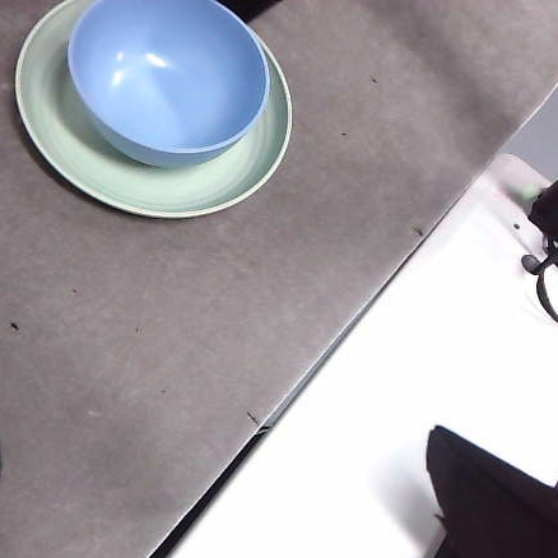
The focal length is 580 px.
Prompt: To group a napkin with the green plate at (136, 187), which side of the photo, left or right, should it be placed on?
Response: Left.

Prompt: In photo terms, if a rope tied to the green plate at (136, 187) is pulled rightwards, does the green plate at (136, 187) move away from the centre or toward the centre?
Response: Toward the centre.

